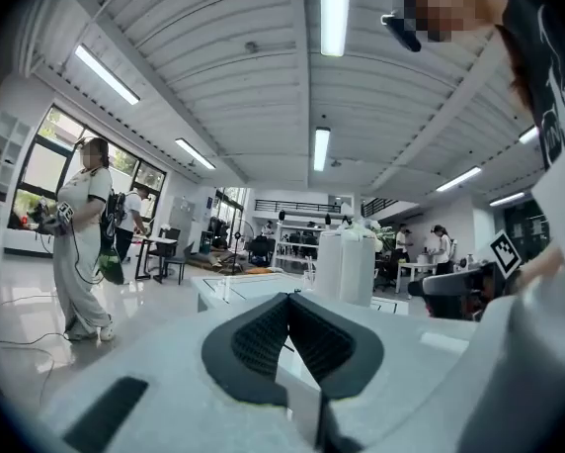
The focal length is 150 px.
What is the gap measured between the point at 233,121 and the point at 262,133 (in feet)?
1.840

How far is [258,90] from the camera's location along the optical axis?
1.559 meters

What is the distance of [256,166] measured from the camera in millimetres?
3794

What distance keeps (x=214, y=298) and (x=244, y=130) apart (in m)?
2.831

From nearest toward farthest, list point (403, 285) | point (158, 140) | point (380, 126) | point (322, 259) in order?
point (322, 259), point (380, 126), point (158, 140), point (403, 285)

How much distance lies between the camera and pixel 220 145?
2944 millimetres

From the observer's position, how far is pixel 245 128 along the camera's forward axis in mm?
2350

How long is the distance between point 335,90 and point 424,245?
567.8cm

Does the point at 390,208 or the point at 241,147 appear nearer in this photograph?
the point at 241,147

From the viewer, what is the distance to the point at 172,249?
9.003 ft

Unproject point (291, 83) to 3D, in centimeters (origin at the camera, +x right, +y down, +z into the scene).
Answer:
(10.3, -179.7, 141.6)

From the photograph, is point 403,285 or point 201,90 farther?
point 403,285

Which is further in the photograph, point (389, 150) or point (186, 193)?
point (186, 193)

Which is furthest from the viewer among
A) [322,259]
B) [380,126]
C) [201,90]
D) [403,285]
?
[403,285]

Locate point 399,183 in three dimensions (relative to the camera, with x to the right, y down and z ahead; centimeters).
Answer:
(319.1, -114.9, 331.5)

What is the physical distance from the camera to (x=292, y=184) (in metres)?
4.386

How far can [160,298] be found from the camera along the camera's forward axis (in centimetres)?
178.1

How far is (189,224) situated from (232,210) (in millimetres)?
1483

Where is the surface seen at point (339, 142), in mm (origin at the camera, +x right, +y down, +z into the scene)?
(1061, -1566, 2446)

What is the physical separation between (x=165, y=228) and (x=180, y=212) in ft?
5.181

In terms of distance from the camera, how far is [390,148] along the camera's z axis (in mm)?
2237

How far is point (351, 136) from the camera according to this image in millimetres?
2226
